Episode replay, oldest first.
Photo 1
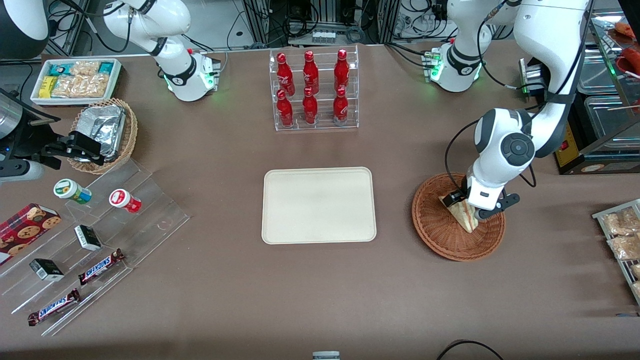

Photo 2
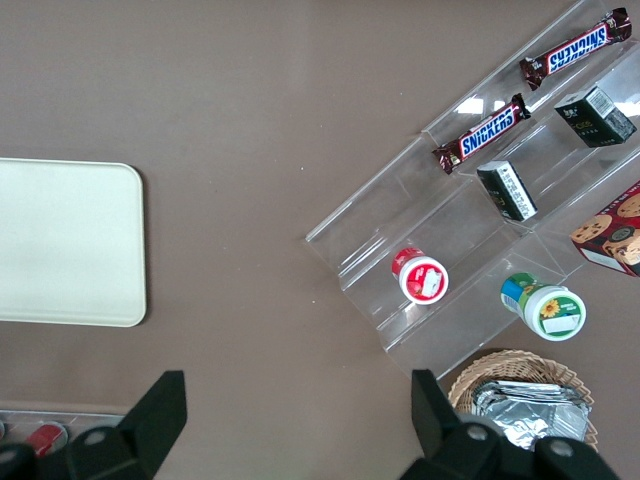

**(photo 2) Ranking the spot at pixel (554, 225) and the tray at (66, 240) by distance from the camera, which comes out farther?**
the tray at (66, 240)

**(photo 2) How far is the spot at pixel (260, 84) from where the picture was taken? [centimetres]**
About 57.8 centimeters from the camera.

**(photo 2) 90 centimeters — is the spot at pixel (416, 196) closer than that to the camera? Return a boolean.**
True

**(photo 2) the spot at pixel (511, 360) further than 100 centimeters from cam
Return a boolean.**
False

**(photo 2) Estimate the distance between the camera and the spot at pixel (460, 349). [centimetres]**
It's roughly 53.7 centimeters from the lens.

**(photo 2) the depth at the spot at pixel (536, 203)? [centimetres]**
About 57.8 centimeters.

